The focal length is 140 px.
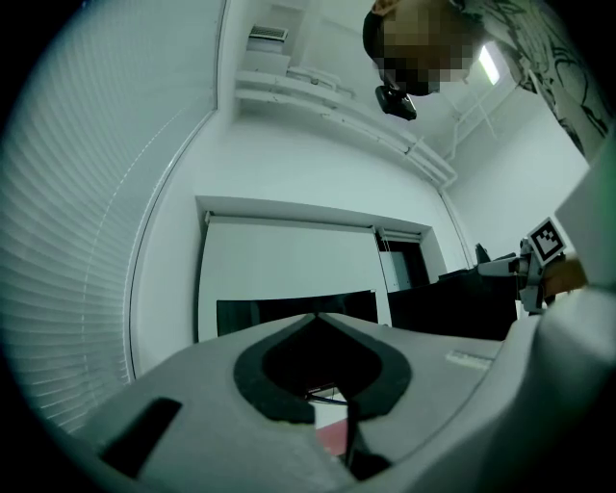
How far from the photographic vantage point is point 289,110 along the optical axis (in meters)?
1.32

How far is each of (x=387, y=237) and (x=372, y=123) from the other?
125.8cm

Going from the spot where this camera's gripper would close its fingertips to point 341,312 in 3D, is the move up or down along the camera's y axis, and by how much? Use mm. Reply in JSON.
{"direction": "down", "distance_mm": 202}

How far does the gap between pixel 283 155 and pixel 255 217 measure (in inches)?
21.61

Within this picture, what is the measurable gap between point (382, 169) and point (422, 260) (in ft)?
3.82

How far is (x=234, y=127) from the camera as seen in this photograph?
1017 millimetres

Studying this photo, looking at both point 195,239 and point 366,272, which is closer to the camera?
point 195,239

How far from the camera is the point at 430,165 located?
1.66m

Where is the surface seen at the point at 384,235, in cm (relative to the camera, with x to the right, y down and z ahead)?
(69.0, -8.8, 127.0)

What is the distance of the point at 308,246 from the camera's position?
3.118ft

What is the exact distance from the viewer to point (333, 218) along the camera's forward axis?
3.444ft

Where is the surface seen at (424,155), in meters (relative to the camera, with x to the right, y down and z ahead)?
(1.662, -1.301, 1.591)

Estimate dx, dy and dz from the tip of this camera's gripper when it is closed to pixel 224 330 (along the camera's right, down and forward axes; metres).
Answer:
(-0.274, 0.214, 0.265)

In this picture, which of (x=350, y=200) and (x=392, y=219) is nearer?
(x=350, y=200)

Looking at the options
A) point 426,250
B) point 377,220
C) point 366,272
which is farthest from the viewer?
point 426,250

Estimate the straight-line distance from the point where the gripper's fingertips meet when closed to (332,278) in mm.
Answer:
832

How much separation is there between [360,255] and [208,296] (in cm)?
101.7

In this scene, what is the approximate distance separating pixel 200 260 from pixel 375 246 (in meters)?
1.30

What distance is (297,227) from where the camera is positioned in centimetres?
98.0

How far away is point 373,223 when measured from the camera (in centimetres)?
119.3

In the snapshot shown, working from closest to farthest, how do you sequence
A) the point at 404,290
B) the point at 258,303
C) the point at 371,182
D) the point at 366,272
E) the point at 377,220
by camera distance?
1. the point at 258,303
2. the point at 404,290
3. the point at 366,272
4. the point at 377,220
5. the point at 371,182

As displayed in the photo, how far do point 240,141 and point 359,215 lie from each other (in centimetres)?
112.5

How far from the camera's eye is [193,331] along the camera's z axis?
612 mm

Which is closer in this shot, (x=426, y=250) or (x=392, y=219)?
(x=392, y=219)

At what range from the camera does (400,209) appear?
49.57 inches

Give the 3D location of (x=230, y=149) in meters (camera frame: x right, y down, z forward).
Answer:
(-0.595, -0.709, 0.889)

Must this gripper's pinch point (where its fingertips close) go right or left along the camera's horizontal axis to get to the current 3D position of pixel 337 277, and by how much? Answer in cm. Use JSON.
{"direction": "right", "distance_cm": 16.7}
